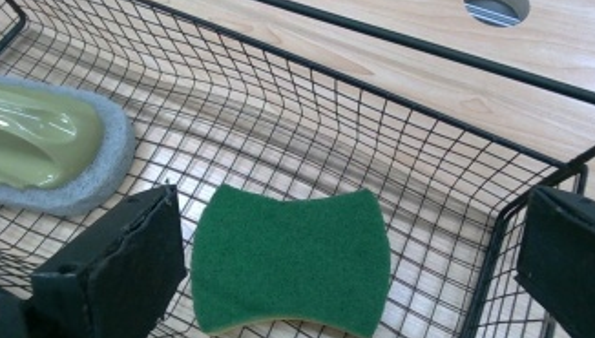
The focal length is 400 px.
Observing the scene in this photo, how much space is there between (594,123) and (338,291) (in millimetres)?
207

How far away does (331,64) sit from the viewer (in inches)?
11.10

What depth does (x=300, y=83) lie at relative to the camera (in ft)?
0.908

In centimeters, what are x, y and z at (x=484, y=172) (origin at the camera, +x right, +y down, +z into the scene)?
(11.6, 0.2, 24.0)

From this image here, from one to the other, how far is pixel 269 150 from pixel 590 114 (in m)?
0.215

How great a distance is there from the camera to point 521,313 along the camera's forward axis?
0.206 m

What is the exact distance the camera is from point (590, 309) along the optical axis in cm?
6.9

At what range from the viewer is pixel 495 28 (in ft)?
0.950

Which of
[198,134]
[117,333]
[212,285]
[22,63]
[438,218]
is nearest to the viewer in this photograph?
[117,333]

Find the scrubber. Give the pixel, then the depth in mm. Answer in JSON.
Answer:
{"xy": [17, 141], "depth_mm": 226}

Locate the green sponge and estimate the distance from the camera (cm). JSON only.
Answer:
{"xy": [292, 258], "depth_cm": 19.8}

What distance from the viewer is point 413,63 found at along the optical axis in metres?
0.279

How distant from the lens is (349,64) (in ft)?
0.922

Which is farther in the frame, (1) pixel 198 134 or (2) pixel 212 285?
(1) pixel 198 134

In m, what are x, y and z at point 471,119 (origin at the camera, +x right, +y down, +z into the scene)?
(0.116, -0.033, 0.258)

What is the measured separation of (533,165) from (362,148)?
109 mm

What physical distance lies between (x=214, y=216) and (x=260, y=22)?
0.537ft

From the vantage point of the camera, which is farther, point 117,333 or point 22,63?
point 22,63

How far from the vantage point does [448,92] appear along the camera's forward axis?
268 mm
